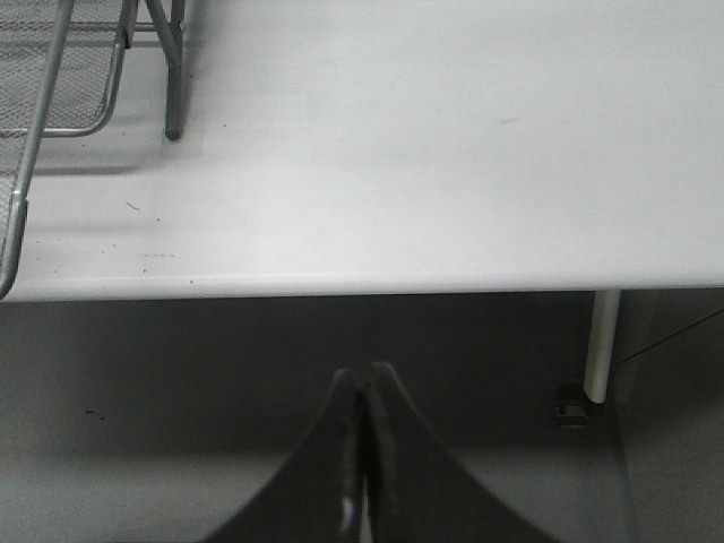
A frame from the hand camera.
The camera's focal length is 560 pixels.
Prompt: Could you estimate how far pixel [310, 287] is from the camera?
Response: 365 millimeters

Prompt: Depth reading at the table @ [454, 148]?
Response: 402 millimeters

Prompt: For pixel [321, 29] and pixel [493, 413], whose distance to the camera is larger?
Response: pixel [493, 413]

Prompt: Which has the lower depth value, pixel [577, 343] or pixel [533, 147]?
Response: pixel [533, 147]

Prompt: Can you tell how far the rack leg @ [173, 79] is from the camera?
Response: 412 millimeters

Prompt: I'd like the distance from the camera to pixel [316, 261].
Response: 370 millimeters

